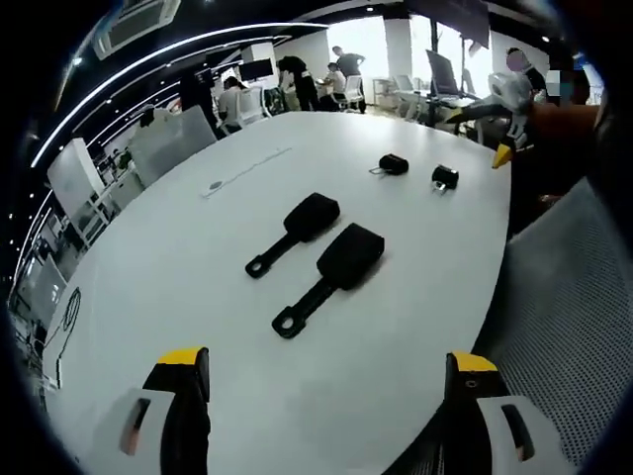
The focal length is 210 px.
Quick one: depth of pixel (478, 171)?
36.9 centimeters
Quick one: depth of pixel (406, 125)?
59.4 centimeters
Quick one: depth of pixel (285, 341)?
20.0 centimeters
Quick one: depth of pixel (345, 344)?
19.1 centimeters
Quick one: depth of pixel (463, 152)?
43.5 centimeters
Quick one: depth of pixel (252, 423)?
14.4 centimeters
